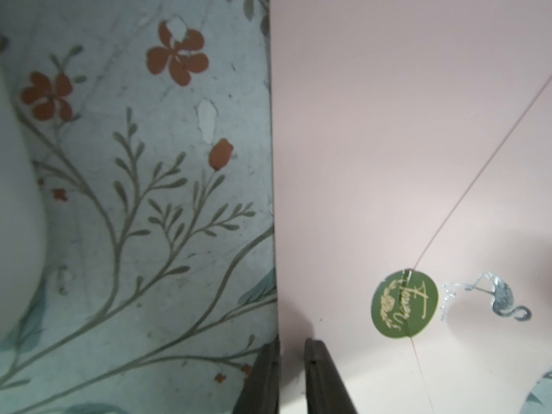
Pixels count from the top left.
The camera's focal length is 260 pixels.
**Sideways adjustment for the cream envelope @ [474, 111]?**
right: 6.0cm

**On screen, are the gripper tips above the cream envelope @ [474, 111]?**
no

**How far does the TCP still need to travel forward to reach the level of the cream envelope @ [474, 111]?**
~3.0cm

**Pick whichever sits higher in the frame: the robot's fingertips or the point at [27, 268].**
the point at [27, 268]

